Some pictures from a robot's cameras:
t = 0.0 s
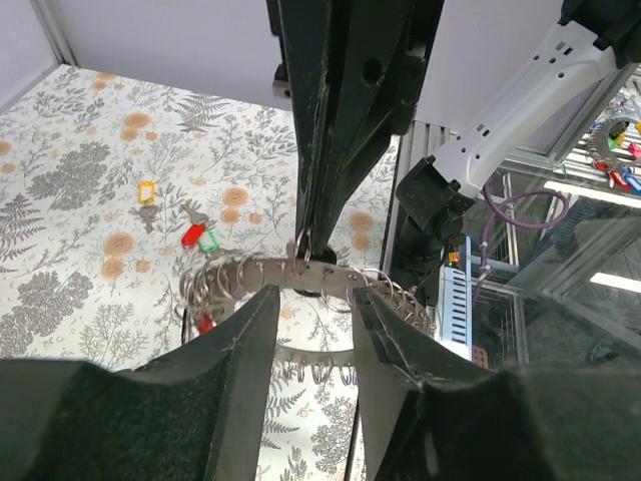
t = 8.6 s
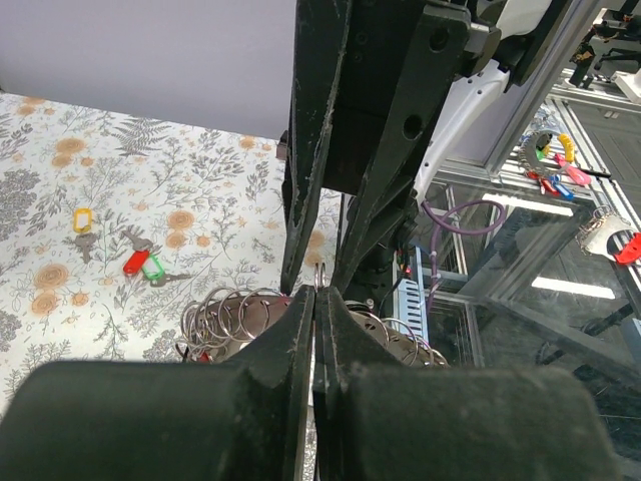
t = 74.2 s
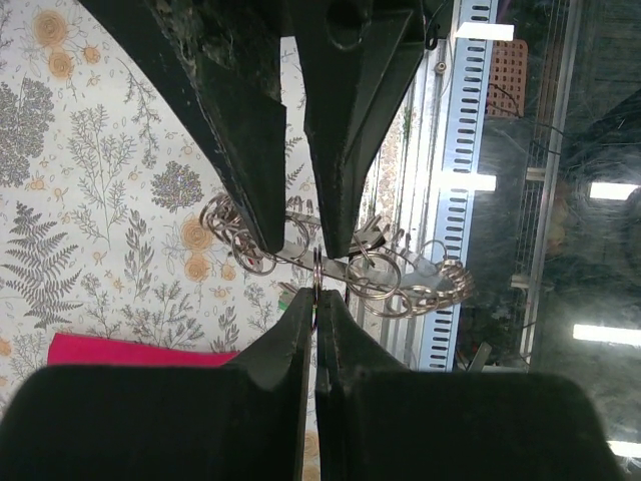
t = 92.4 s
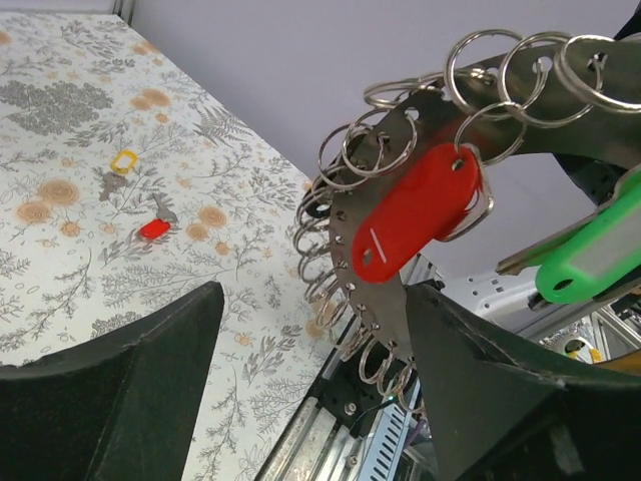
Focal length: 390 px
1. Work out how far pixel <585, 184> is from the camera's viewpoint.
29.0 cm
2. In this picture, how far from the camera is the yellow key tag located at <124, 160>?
52.3 cm
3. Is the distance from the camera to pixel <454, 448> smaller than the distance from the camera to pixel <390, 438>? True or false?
True
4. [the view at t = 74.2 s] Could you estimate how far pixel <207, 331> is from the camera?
47.1 cm
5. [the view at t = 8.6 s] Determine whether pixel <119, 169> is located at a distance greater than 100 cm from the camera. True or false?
False
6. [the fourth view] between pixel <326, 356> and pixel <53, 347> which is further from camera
Pixel <326, 356>
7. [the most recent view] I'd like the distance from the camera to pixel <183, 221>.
51.4 cm
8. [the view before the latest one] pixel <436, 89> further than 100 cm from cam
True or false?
False
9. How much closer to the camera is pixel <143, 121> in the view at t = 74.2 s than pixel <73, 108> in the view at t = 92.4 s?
8.8 cm
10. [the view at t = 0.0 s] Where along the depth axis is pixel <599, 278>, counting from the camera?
62.9 cm
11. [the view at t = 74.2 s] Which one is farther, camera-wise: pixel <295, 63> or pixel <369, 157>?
Pixel <295, 63>
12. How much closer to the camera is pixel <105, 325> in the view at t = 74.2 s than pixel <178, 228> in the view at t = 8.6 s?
10.8 cm
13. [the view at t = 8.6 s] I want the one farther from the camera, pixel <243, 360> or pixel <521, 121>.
Pixel <521, 121>
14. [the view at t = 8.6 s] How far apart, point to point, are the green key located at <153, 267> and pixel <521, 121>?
67.4 cm
